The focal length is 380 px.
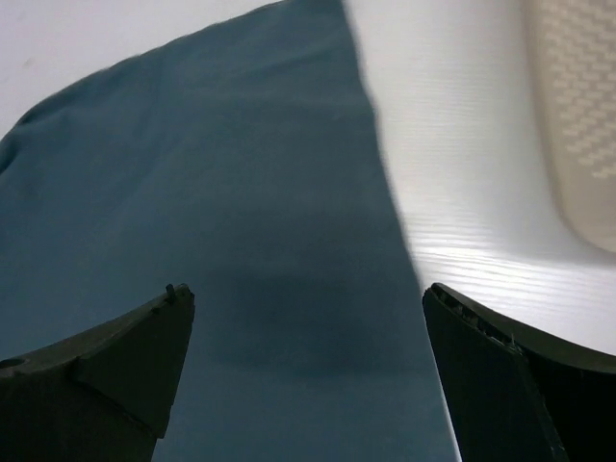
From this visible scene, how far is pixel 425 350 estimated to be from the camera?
263 millimetres

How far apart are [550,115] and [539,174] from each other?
39mm

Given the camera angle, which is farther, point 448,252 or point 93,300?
point 93,300

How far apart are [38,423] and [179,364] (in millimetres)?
69

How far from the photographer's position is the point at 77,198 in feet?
1.069

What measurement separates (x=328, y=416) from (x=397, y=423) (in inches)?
1.90

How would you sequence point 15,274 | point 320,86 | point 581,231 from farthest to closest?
1. point 15,274
2. point 320,86
3. point 581,231

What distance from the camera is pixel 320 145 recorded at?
0.954 ft

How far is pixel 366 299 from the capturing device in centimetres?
27.2

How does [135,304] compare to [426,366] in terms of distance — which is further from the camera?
[135,304]

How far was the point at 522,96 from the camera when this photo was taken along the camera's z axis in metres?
0.265

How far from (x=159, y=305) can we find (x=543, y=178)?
0.860 feet

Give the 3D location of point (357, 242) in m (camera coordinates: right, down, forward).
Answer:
(0.035, 0.007, 0.279)

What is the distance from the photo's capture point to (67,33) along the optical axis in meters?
0.338

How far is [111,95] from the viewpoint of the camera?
323 millimetres

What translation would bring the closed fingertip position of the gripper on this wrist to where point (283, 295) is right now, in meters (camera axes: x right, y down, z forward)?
(-0.018, 0.024, 0.134)

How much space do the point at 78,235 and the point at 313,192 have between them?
8.21 inches

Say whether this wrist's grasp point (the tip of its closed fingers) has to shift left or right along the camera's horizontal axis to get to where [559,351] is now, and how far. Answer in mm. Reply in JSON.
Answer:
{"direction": "right", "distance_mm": 54}

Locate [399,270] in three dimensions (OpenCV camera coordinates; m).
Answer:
(0.065, 0.028, 0.273)

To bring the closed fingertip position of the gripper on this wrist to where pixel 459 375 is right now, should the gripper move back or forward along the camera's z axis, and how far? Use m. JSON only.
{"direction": "back", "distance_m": 0.036}

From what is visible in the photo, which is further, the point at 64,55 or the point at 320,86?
the point at 64,55

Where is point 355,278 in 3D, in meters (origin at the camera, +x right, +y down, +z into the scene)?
(0.033, 0.034, 0.275)

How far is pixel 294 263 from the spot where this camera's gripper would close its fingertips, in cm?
13.5

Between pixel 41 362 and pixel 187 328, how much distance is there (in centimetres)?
6.6

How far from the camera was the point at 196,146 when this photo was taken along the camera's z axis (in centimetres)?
30.6

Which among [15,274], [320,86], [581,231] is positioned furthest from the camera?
[15,274]

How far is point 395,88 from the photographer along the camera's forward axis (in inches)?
11.14
